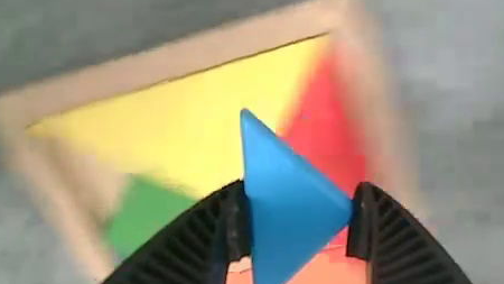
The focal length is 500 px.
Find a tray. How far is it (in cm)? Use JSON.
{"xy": [169, 57], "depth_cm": 15.4}
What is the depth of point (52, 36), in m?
0.160
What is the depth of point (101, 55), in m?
0.163
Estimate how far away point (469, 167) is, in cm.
18.6
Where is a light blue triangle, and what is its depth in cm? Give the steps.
Pixel: (278, 165)
Edges: (249, 210), (350, 201)
Span in pixels = sqrt((350 - 249)^2 + (210 - 201)^2) = 101 px
Real span ≈ 2.5 cm
Depth = focal length * real span / span in pixels = 500 * 2.5 / 101 = 12.4 cm
